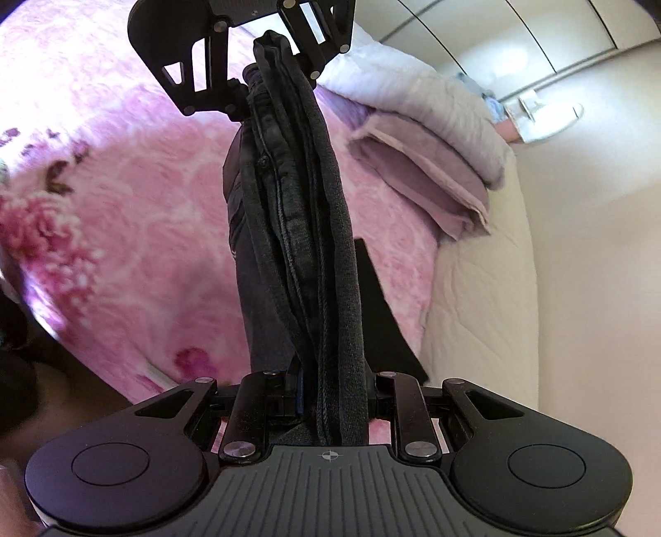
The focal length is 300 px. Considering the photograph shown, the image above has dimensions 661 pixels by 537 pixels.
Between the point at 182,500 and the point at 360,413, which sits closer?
the point at 182,500

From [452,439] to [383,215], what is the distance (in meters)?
0.742

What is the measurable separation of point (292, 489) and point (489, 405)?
0.187ft

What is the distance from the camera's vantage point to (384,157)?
761mm

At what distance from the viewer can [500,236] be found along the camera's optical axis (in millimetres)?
756

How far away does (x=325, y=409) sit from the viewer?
89mm

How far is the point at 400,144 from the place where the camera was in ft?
2.325

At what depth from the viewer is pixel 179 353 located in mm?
355

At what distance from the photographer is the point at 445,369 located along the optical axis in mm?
626

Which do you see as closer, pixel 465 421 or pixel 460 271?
pixel 465 421

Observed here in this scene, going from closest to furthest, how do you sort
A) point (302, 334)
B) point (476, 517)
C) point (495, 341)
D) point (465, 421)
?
point (476, 517) → point (465, 421) → point (302, 334) → point (495, 341)

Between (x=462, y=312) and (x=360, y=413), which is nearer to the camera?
(x=360, y=413)

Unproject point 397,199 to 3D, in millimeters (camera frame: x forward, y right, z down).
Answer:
(826, 198, -255)

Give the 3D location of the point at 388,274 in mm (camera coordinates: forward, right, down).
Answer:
(709, 145, -38)

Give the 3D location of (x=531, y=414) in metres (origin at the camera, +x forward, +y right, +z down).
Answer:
(0.060, 0.051, 0.030)

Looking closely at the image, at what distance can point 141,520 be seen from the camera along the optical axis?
0.105 ft

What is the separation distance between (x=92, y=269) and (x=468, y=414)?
388 mm

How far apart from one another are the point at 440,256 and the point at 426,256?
0.178ft

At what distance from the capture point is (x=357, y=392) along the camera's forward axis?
0.286 ft

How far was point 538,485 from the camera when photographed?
3.8 cm

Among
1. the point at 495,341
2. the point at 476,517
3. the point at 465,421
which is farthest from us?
the point at 495,341

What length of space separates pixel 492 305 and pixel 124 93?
32.98 inches

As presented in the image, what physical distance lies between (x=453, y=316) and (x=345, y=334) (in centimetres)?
68.0
